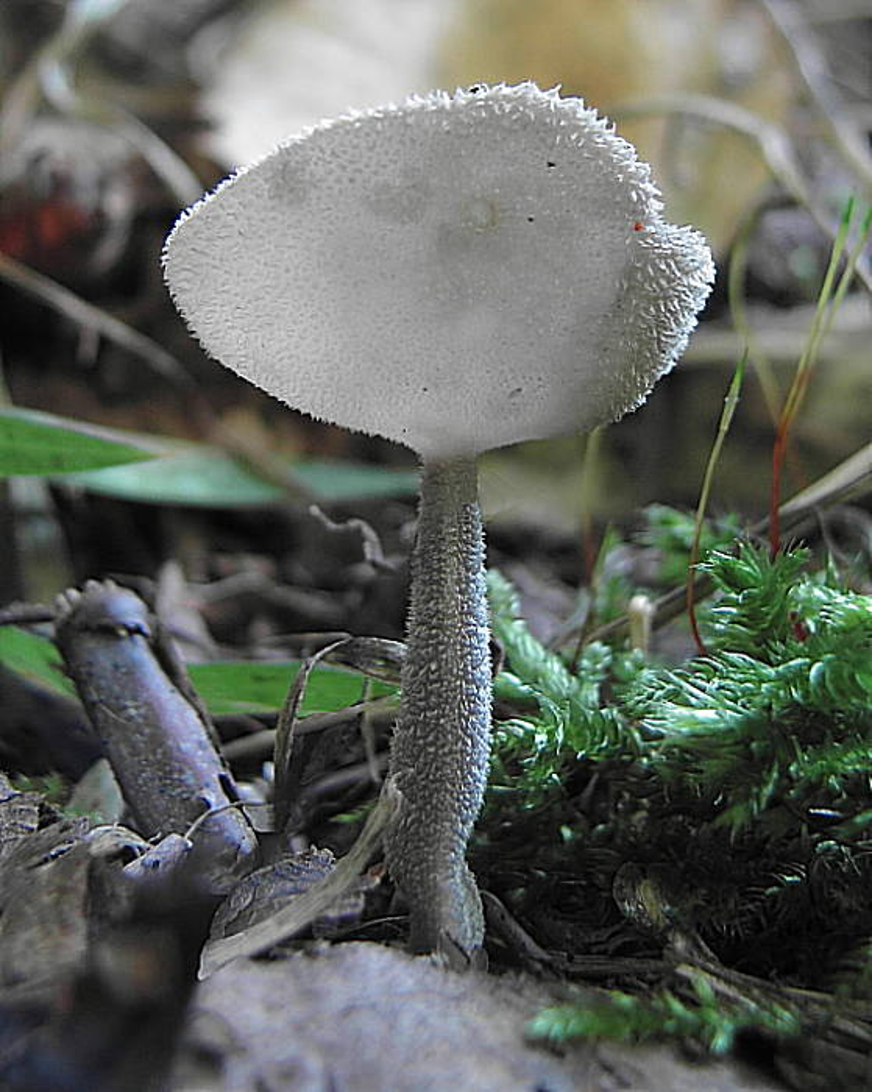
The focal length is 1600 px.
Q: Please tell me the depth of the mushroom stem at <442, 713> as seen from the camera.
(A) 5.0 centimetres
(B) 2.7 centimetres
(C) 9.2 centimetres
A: (C) 9.2 centimetres
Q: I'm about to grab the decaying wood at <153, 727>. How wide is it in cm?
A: 0.7 centimetres
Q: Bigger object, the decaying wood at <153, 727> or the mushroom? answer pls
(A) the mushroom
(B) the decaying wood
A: (A) the mushroom
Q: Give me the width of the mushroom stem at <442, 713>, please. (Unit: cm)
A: 0.5 centimetres
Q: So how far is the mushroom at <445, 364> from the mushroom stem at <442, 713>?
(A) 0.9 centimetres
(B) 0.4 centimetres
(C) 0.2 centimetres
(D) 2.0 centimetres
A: (D) 2.0 centimetres
